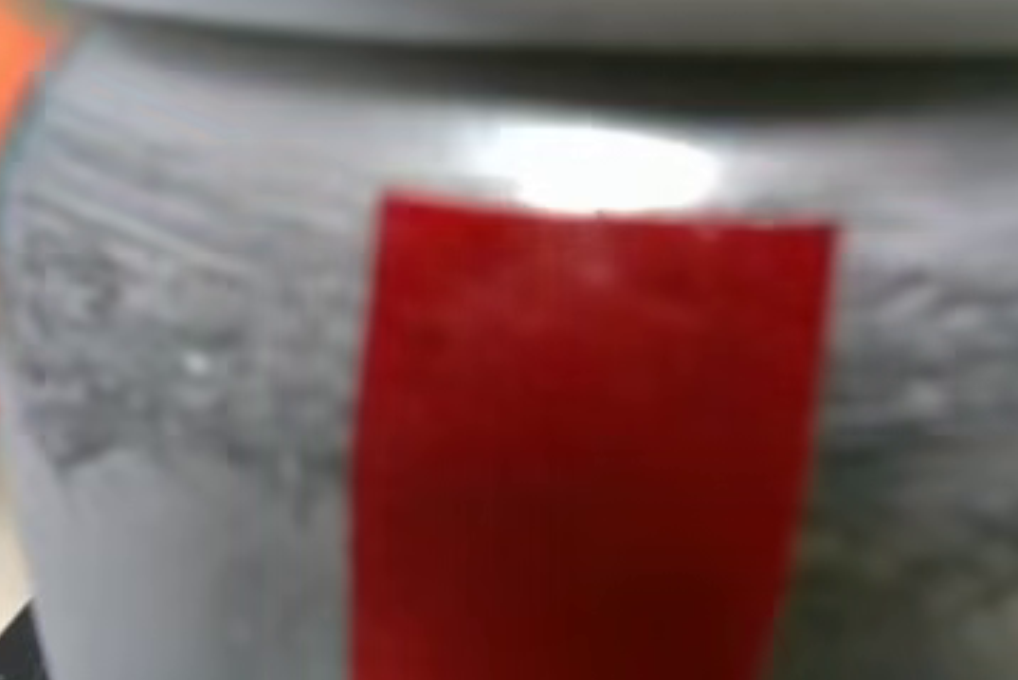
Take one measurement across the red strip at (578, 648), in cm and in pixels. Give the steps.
True span ≈ 2.4 cm
Opposite edges: (354, 631), (759, 662)
Span in pixels = √((759 - 354)² + (662 - 631)²) = 406 px
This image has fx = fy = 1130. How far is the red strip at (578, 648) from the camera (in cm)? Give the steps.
Depth = focal length × true span / span in pixels = 1130 × 2.4 / 406 = 6.7 cm
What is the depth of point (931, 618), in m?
0.067
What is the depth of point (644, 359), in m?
0.072
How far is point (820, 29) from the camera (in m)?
0.105
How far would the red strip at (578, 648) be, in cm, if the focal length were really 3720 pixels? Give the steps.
Depth = focal length × true span / span in pixels = 3720 × 2.4 / 406 = 22.0 cm
